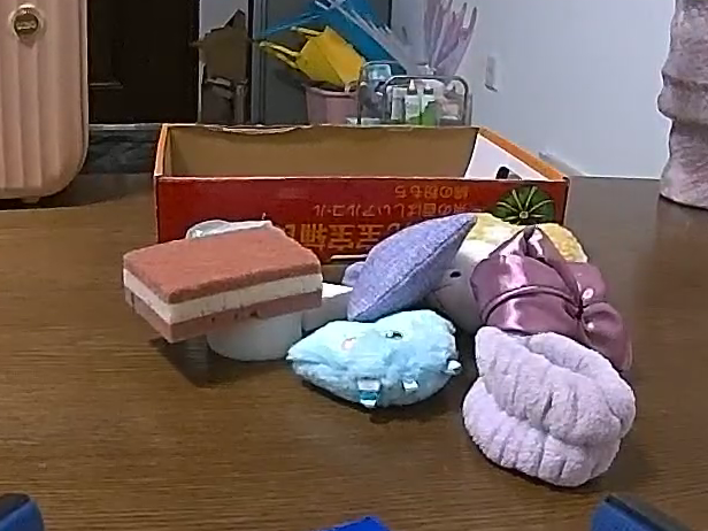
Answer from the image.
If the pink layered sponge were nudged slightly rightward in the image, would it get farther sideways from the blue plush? no
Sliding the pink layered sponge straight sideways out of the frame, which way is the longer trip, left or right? right
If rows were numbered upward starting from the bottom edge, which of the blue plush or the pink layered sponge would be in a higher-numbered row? the pink layered sponge
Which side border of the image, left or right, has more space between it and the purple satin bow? left
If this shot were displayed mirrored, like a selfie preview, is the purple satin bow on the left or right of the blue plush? left
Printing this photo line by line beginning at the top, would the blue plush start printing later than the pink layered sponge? yes
